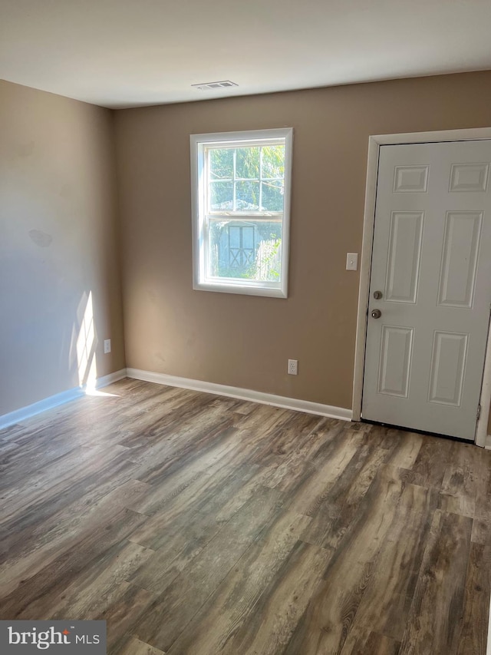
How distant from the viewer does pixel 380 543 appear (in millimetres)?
2320

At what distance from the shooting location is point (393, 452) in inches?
127

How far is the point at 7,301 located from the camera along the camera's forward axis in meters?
3.45

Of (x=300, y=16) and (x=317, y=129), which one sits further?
(x=317, y=129)

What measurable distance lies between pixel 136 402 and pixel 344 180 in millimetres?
2467

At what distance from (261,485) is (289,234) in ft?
6.19

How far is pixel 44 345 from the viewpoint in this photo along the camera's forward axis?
12.4 feet

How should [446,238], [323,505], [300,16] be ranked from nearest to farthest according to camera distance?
[300,16], [323,505], [446,238]

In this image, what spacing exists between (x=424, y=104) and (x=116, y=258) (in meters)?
2.89

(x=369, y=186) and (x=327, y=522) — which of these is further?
(x=369, y=186)

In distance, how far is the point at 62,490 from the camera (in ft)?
9.00

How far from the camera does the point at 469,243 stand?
312 cm

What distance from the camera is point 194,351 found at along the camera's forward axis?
4.32 meters

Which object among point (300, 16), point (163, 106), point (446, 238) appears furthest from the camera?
point (163, 106)

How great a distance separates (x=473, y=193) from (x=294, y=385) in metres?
1.92

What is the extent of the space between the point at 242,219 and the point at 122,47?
1.65m

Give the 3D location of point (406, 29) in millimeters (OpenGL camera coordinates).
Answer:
(769, 1424, -2246)

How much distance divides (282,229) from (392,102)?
1151 millimetres

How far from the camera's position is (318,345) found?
3.73 m

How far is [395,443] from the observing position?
11.0 feet

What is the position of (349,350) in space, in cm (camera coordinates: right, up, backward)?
(80, -18, -362)

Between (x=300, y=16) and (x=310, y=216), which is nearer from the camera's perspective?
(x=300, y=16)

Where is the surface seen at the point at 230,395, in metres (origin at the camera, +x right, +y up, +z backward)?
(-0.13, -0.61, -4.21)
